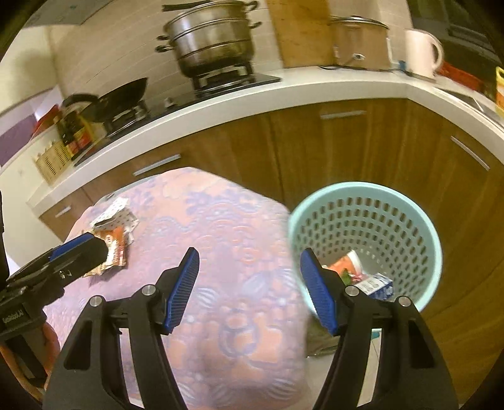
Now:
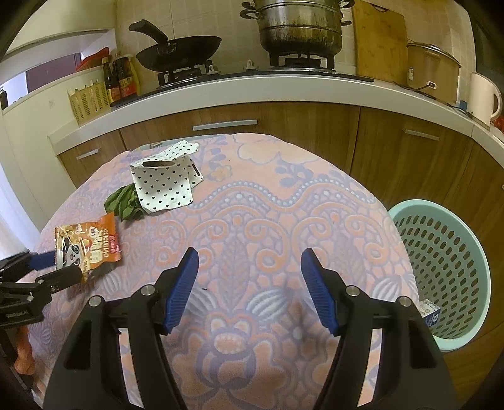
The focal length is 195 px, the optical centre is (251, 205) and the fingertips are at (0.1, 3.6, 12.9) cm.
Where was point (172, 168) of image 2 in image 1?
[116, 220]
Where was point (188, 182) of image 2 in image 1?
[128, 227]
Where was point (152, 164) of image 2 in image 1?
[101, 223]
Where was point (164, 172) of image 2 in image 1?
[112, 223]
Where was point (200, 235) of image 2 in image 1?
[138, 263]
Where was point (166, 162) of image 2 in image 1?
[109, 219]
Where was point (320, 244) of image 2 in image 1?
[206, 256]
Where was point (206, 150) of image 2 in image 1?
[141, 195]
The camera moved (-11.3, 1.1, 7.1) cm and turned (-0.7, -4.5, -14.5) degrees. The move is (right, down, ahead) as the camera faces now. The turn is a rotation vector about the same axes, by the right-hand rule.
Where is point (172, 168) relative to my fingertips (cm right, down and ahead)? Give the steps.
Match in image 1: (116, 220)
Lens distortion: too large to triangulate
Depth ≈ 23.4 cm
Right of the camera ≈ -10.2 cm
Down from the camera ≈ -4.8 cm
From the fingertips = (right, down, depth) - fingertips = (-10.2, -4.8, 23.4) - (0.1, 3.6, 12.9) = (-10.3, -8.4, 10.5) cm
Would closing now pinch that exact spot? no
